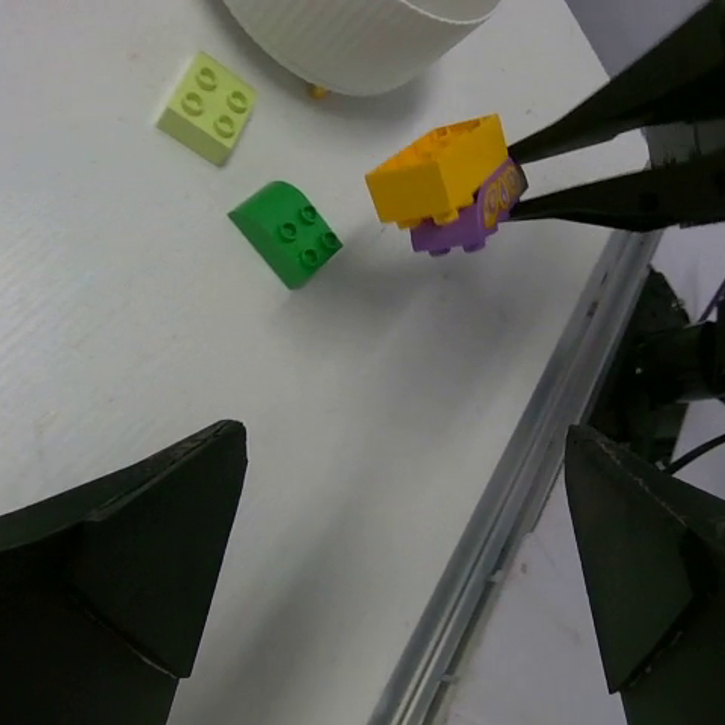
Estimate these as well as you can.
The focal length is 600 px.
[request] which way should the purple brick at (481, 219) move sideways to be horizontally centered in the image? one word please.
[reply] left
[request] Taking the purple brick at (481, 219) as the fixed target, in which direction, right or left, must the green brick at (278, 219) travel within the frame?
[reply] right
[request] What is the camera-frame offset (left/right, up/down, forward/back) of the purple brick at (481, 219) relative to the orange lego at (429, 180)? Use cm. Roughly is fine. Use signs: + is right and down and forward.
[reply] (+2, +1, +2)
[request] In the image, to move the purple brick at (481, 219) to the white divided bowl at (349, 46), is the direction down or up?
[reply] up
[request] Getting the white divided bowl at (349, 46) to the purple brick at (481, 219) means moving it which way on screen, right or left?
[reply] right
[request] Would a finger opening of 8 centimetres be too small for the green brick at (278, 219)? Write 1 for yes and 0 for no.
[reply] 0
